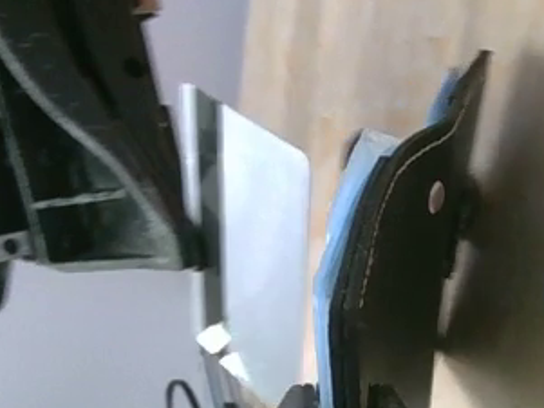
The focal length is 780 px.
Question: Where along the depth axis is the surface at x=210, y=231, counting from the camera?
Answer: 225 millimeters

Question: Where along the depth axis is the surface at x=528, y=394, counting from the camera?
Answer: 202 millimeters

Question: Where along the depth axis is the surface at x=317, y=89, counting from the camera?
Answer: 456 millimeters

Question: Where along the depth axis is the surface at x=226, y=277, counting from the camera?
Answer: 223 millimeters

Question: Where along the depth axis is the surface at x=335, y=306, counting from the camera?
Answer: 115 millimeters

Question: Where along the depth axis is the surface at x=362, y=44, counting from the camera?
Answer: 378 millimeters

